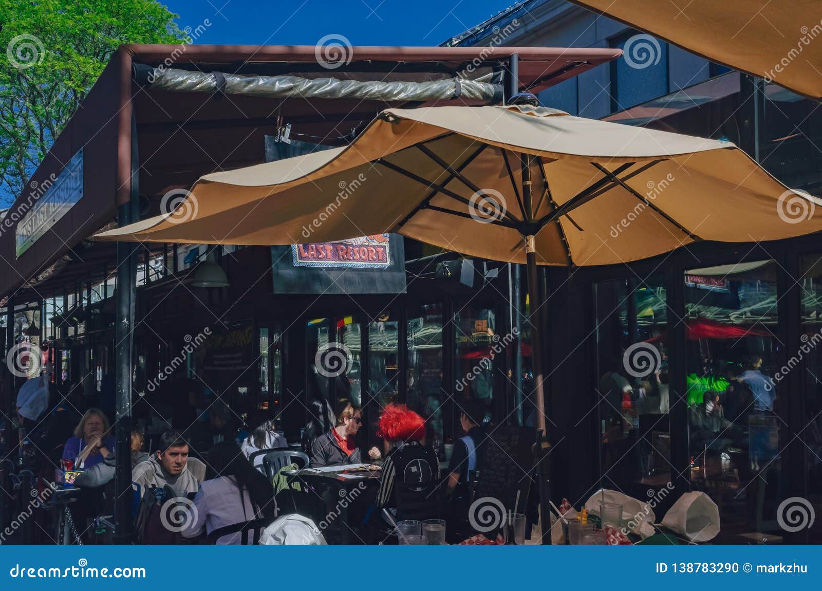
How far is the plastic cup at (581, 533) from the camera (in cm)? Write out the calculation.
Edge pixels: (576, 518), (576, 544)
Physical span: about 12.7 cm
Span in pixels = 544 - 518 = 26 px
Focal length: about 780 px
Distance from the camera = focal length * physical span / span in pixels = 780 * 12.7 / 26 = 381.0 cm
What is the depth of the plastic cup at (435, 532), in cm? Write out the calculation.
Edge pixels: (434, 519), (434, 544)
Physical span: about 12.1 cm
Span in pixels = 544 - 519 = 25 px
Distance from the camera = focal length * physical span / span in pixels = 780 * 12.1 / 25 = 377.5 cm
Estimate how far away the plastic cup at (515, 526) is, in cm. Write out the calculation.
Edge pixels: (515, 513), (515, 544)
Physical span: about 15.9 cm
Span in pixels = 544 - 513 = 31 px
Distance from the camera = focal length * physical span / span in pixels = 780 * 15.9 / 31 = 400.1 cm
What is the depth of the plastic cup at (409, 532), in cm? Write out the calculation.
Edge pixels: (395, 529), (421, 529)
Physical span: about 12.6 cm
Span in pixels = 421 - 395 = 26 px
Distance from the camera = focal length * physical span / span in pixels = 780 * 12.6 / 26 = 378.0 cm
